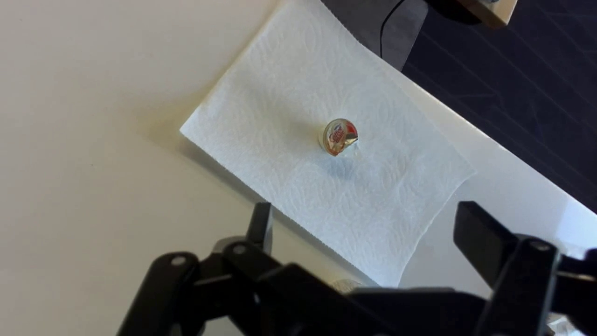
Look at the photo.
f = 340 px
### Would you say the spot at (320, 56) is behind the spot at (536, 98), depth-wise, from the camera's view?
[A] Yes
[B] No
B

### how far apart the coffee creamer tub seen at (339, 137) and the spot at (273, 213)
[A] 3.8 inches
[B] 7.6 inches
A

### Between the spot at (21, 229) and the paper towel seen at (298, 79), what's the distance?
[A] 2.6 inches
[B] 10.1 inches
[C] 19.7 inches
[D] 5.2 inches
B

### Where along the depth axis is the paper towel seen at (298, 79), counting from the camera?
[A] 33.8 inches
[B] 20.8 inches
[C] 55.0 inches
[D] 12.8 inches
D

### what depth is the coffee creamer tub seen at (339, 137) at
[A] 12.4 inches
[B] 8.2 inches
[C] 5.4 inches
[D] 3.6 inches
A

